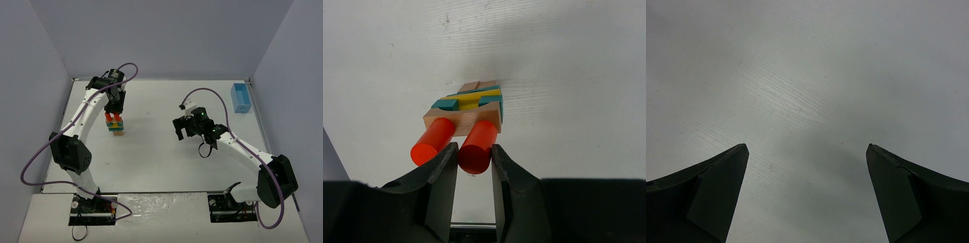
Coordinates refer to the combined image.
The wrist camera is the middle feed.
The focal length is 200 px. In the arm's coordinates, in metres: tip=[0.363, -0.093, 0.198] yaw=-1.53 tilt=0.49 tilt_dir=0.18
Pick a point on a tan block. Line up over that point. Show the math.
Tan block: pixel (465, 121)
Spot straight below the gripper: (475, 147)
Error right in the picture ≈ -0.015 m
Error up in the picture ≈ 0.004 m
Picture right, in the arm's axes = (cos(yaw), sin(yaw)) = (cos(-1.53), sin(-1.53)) = (0.041, -0.999)
Picture up, in the arm's axes = (-sin(yaw), cos(yaw)) = (0.999, 0.041)
Move = error right × picture right + error up × picture up = -0.015 × (0.041, -0.999) + 0.004 × (0.999, 0.041) = (0.003, 0.015) m
New position = tip + move = (0.363, -0.093) + (0.003, 0.015) = (0.366, -0.078) m
Distance to move = √(0.003² + 0.015²) = 0.015 m
Lined up to begin with (within 0.02 m)? 0.015 < 0.02, so yes
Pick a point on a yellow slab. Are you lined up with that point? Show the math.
Yellow slab: pixel (470, 100)
Spot straight below the gripper: (475, 147)
Error right in the picture ≈ -0.018 m
Error up in the picture ≈ 0.009 m
Picture right, in the arm's axes = (cos(yaw), sin(yaw)) = (cos(-1.53), sin(-1.53)) = (0.041, -0.999)
Picture up, in the arm's axes = (-sin(yaw), cos(yaw)) = (0.999, 0.041)
Move = error right × picture right + error up × picture up = -0.018 × (0.041, -0.999) + 0.009 × (0.999, 0.041) = (0.008, 0.018) m
New position = tip + move = (0.363, -0.093) + (0.008, 0.018) = (0.371, -0.075) m
Distance to move = √(0.008² + 0.018²) = 0.01970 m
Lined up (within 0.02 m)? 0.01970 < 0.02, so yes
